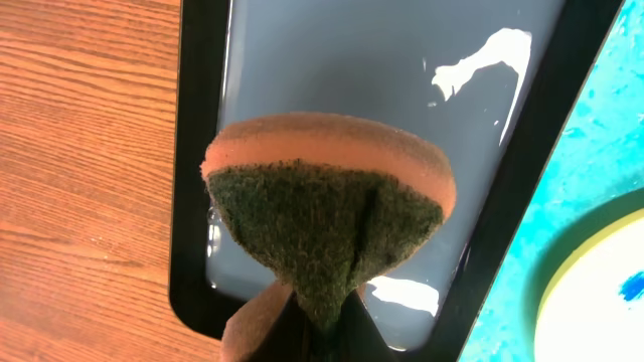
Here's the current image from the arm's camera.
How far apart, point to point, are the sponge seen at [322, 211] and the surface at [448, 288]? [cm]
17.6 centimetres.
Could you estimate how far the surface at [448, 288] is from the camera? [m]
0.211 metres.
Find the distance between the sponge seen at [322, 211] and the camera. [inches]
2.7 inches.
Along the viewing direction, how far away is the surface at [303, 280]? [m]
0.072 metres.
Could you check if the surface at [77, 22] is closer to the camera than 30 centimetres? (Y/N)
Y.
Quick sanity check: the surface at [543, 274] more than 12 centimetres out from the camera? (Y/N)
Y.
